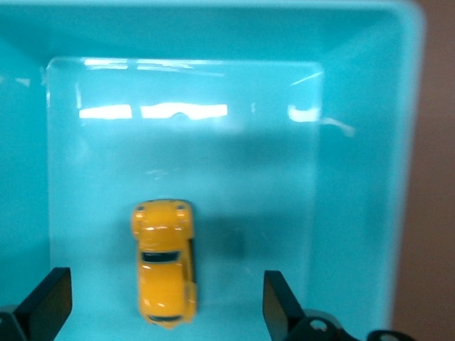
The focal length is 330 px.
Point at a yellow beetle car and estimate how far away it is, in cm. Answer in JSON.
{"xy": [164, 263], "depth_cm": 24.6}
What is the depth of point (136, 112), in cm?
27.2
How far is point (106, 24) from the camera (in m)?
0.195
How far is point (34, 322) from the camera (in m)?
0.116
